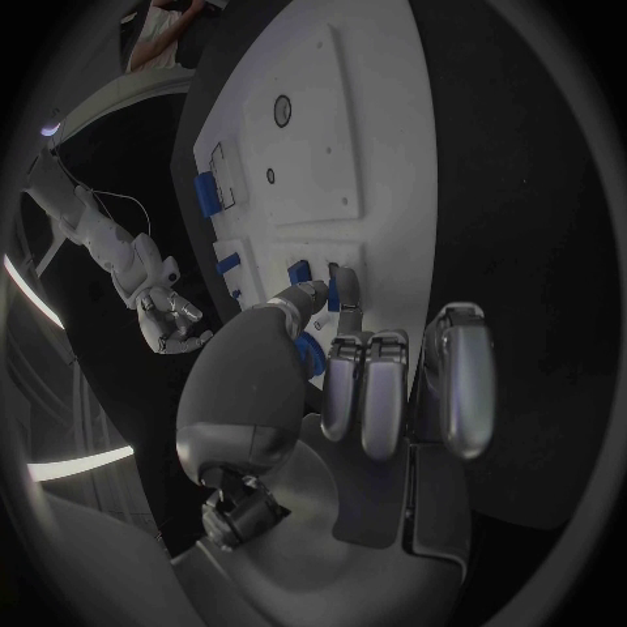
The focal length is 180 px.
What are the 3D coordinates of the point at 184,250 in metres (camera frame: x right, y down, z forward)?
(-0.537, -0.213, 0.597)

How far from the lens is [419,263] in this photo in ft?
0.345

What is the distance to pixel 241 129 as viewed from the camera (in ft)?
0.495

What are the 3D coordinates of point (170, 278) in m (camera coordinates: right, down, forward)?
(-0.300, -0.060, 0.293)

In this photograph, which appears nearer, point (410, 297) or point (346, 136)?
point (346, 136)

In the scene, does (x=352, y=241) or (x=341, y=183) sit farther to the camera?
(x=352, y=241)

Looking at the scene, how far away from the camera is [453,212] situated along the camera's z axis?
8.0cm

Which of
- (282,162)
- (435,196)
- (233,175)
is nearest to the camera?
(435,196)

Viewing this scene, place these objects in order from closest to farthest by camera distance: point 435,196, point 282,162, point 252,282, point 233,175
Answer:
point 435,196
point 282,162
point 233,175
point 252,282

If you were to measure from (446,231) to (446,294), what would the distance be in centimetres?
3.6

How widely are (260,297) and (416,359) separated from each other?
0.732 ft

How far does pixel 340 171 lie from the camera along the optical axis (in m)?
0.104

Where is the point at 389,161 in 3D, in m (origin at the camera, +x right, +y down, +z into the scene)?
(0.046, -0.076, 0.088)

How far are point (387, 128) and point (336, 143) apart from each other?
34 millimetres

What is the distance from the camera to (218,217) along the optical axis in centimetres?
27.2

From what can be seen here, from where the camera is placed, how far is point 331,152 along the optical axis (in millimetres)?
101

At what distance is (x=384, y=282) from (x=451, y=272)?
0.050 metres

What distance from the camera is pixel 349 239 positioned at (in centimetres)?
13.4

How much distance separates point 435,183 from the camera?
77 mm

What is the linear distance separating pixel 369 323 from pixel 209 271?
46.8 cm

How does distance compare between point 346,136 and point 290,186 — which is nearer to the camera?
point 346,136

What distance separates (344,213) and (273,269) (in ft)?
0.385

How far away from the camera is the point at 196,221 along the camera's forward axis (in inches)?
14.83
